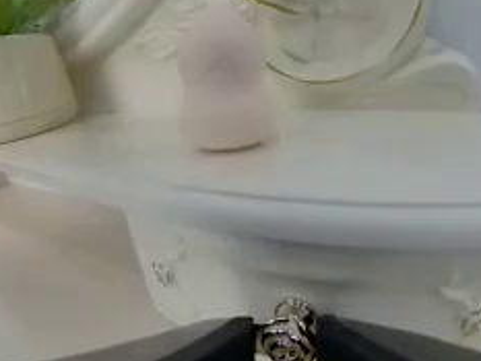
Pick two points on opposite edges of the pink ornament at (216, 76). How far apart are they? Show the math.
True span: about 3.4 cm
Opposite edges: (179, 79), (266, 74)
Span in pixels = sqrt((266 - 179)^2 + (79 - 74)^2) = 87 px
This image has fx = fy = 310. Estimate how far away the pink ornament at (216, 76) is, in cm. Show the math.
Distance from the camera = focal length * true span / span in pixels = 310 * 3.4 / 87 = 12.1 cm
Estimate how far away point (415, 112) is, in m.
0.181
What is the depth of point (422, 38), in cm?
16.9
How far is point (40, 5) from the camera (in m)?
0.192
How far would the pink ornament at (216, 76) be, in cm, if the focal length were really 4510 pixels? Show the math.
Distance from the camera = focal length * true span / span in pixels = 4510 * 3.4 / 87 = 176.3 cm
